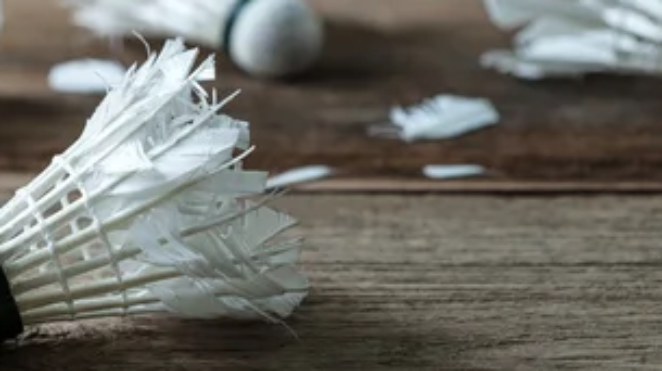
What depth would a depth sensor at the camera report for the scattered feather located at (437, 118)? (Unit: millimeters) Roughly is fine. Relative to the camera, the scattered feather located at (437, 118) sits at a depth of 715 millimetres.
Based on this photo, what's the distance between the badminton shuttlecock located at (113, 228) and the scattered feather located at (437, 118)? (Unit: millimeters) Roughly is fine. A straight line from the badminton shuttlecock located at (113, 228) to the scattered feather located at (437, 118) would be 160 millimetres long.
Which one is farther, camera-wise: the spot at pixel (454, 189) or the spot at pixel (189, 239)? Given the spot at pixel (454, 189) and the spot at pixel (189, 239), the farther one from the lens is the spot at pixel (454, 189).
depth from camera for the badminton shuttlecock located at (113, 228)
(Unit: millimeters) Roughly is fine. The distance from the camera to the badminton shuttlecock located at (113, 228) is 577 millimetres.
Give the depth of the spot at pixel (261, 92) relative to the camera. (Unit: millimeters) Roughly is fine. Along the camera's viewing axis, the spot at pixel (261, 92) is 743 millimetres out.
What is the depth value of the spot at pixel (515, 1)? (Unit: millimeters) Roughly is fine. The spot at pixel (515, 1) lies at roughly 746 millimetres from the camera.
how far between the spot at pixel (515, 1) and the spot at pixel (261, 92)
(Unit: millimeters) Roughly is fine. The 3D distance between the spot at pixel (515, 1) and the spot at pixel (261, 92) comes to 74 millimetres.
